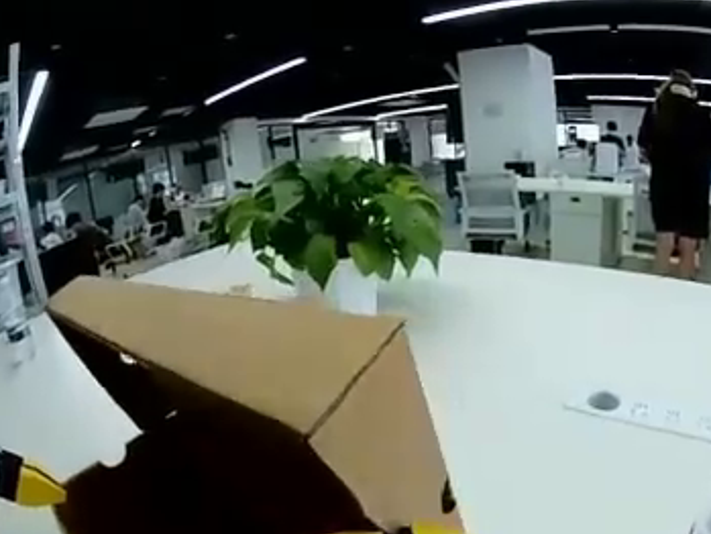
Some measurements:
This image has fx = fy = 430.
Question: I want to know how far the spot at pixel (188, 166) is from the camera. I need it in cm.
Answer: That's 646.2 cm.

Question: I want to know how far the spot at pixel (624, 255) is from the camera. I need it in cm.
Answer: That's 279.3 cm.

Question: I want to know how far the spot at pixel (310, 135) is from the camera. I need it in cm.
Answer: That's 627.6 cm.

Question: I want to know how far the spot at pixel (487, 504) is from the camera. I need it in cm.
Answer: That's 31.5 cm.

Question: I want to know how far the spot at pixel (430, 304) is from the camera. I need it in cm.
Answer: That's 81.0 cm.

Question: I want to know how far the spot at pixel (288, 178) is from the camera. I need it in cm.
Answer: That's 63.6 cm.

